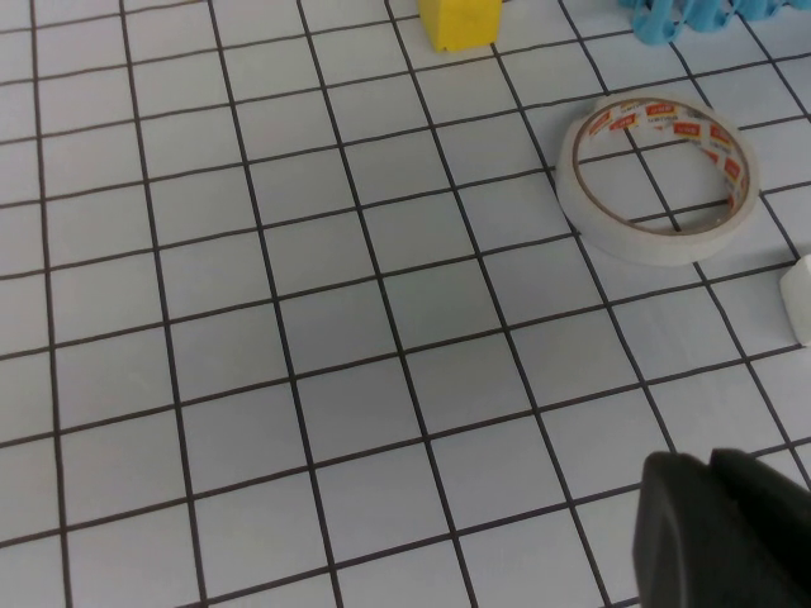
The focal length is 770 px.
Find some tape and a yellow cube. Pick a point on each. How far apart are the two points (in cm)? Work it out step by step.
Tape: pixel (682, 119), depth ≈ 41.2 cm
Yellow cube: pixel (458, 24), depth ≈ 43.9 cm
Difference across the image ≈ 13.2 cm
Depth difference = 43.9 − 41.2 = 2.7 cm
Distance = √(difference across the image² + depth difference²) = √(13.2² + 2.7²) = 13.5 cm
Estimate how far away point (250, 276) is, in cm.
37.5
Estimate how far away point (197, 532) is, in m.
0.31
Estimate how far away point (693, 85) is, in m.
0.45
